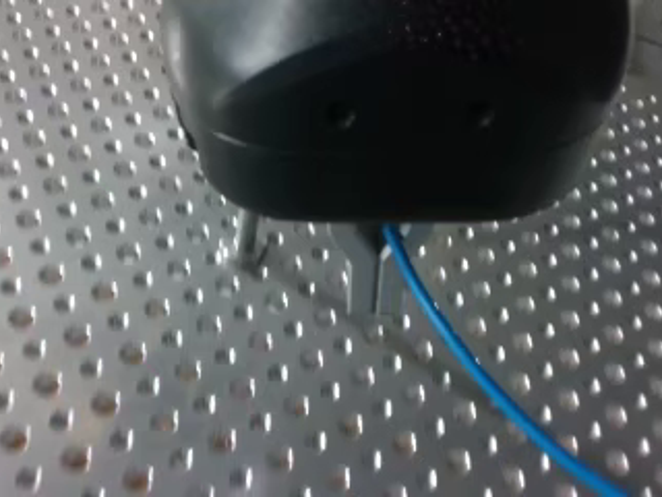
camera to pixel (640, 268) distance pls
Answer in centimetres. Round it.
30 cm
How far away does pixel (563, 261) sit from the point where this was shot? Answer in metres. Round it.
0.29 m
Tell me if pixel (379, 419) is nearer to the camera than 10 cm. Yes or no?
No
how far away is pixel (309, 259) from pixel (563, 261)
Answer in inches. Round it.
5 in
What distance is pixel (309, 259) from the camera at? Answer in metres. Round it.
0.26 m
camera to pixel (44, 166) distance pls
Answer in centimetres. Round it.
26 cm
